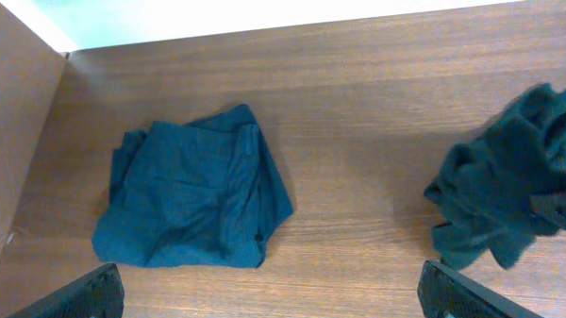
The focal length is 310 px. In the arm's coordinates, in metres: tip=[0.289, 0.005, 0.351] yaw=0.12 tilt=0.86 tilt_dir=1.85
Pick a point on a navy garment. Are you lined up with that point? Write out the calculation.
Navy garment: pixel (200, 204)
Where the gripper would land, going straight down: (317, 292)
Error right in the image ≈ -0.176 m
Error up in the image ≈ 0.126 m
Image right, in the arm's axes = (cos(yaw), sin(yaw)) = (cos(0.12), sin(0.12)) = (0.993, 0.120)
Image up, in the arm's axes = (-sin(yaw), cos(yaw)) = (-0.120, 0.993)
Move = error right × image right + error up × image up = -0.176 × (0.993, 0.120) + 0.126 × (-0.120, 0.993) = (-0.190, 0.104) m
Target = tip + move = (0.289, 0.005) + (-0.190, 0.104) = (0.099, 0.109) m
Distance to move = √((-0.190)² + 0.104²) = 0.217 m
Lined up (within 0.02 m)? 0.217 ≥ 0.02, so no
